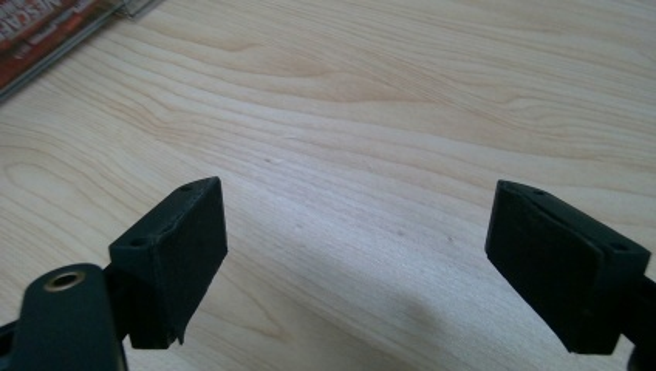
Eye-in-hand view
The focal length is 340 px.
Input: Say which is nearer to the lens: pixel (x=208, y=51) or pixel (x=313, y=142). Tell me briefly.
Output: Pixel (x=313, y=142), I think.
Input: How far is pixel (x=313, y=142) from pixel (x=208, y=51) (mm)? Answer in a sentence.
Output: I get 95 millimetres.
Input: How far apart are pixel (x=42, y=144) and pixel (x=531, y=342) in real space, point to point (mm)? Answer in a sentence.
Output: They're about 233 millimetres apart.
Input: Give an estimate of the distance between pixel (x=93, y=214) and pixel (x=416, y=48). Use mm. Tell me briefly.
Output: roughly 194 millimetres
